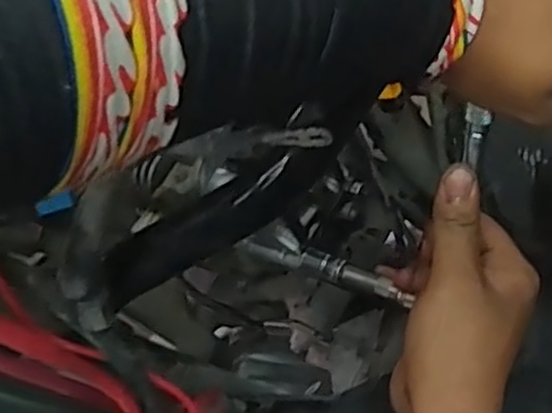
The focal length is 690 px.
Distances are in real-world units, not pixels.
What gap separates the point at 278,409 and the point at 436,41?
0.811ft

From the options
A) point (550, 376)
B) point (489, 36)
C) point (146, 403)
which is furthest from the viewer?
point (550, 376)

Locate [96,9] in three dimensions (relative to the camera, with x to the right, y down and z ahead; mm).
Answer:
(-39, -45, 172)

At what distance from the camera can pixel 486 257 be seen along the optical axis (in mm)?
356

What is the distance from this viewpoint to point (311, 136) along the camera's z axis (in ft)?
0.95

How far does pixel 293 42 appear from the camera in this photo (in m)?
0.22

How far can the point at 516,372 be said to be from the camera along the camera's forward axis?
45.9 cm

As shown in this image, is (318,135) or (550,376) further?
(550,376)

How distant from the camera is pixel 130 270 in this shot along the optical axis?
0.32 m

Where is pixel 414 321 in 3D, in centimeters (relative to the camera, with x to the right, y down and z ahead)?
(6.9, 5.8, 33.8)

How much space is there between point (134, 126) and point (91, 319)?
14.7 cm

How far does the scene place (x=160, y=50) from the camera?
0.19 m

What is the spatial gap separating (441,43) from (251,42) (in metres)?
0.10

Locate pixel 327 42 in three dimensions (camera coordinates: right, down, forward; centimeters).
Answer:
(1.8, -5.4, 23.2)

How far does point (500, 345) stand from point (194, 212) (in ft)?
0.52

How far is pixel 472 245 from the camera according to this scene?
0.33 m

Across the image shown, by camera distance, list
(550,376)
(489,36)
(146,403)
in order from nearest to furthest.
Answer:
(489,36) < (146,403) < (550,376)

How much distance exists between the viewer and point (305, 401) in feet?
1.45

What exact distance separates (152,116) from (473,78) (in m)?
0.15

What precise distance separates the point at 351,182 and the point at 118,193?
0.637ft

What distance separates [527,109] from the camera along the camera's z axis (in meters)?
0.29
